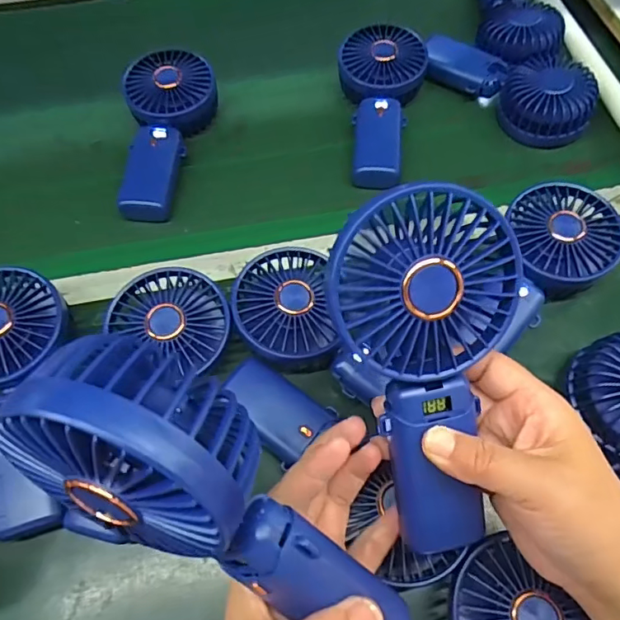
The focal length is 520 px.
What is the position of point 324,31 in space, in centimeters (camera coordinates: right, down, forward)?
(1.7, -33.3, 62.0)

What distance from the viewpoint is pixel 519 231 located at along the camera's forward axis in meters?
0.39

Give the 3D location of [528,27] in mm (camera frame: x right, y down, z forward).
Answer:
(220, -285, 524)

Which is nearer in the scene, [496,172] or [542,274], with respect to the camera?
[542,274]

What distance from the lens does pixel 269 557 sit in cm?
19.3

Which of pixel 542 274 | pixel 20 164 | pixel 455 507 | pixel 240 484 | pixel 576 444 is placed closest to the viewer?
pixel 240 484

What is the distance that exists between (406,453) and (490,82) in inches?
16.37

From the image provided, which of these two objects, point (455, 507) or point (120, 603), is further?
point (120, 603)

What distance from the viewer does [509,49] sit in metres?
0.52

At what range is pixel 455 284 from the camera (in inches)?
8.95

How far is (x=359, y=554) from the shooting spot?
281 mm

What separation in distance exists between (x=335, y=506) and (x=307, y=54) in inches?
19.59

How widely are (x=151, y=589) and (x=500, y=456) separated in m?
0.24

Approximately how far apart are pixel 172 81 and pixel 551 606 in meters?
0.51

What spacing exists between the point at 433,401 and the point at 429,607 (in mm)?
172

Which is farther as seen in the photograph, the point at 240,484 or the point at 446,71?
the point at 446,71

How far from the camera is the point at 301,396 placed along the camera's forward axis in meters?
0.36

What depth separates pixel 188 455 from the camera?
0.15 metres

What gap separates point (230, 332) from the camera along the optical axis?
1.193 ft

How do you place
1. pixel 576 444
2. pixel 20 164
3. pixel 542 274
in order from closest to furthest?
pixel 576 444
pixel 542 274
pixel 20 164

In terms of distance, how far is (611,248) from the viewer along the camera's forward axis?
1.286 ft

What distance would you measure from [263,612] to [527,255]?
302 millimetres

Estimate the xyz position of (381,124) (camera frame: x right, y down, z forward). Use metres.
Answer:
(0.067, -0.175, 0.487)
